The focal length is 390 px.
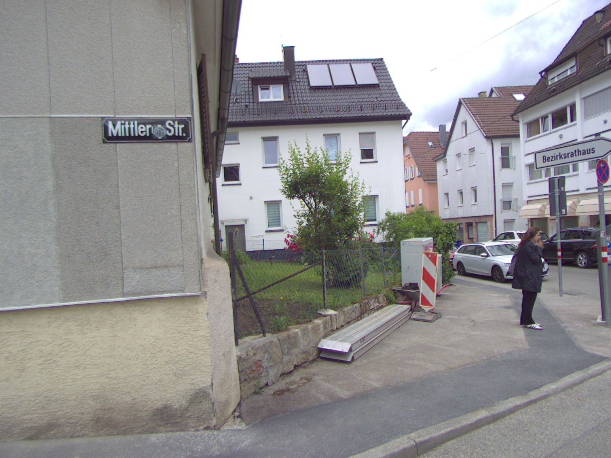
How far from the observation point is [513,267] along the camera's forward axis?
6.83 meters

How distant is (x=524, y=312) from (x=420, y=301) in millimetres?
1776

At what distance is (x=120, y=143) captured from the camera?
274 centimetres

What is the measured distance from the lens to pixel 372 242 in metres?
16.8

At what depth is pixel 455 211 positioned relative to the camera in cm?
3735

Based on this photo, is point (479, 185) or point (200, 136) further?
point (479, 185)

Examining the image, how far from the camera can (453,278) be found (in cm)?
1535

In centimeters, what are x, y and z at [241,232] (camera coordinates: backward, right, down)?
(-1888, -310, 16)

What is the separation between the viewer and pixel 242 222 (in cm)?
1874

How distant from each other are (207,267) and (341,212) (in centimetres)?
554

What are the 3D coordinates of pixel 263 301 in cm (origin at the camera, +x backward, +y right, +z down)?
(-592, -64, 107)

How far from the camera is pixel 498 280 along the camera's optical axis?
14574mm

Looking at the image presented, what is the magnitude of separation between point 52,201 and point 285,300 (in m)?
3.89

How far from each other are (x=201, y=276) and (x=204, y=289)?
4.0 inches

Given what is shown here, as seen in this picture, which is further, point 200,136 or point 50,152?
point 200,136

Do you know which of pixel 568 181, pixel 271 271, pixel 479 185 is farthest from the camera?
pixel 479 185

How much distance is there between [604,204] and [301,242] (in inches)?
767

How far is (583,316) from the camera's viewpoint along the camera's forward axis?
750 centimetres

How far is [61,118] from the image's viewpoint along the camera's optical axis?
8.59 ft

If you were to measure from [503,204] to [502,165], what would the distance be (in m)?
3.12

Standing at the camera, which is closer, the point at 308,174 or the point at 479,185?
the point at 308,174

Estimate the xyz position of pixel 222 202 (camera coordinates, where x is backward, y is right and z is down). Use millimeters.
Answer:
(-18584, -3964, -1218)

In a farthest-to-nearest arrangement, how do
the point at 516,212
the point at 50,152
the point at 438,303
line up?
the point at 516,212
the point at 438,303
the point at 50,152
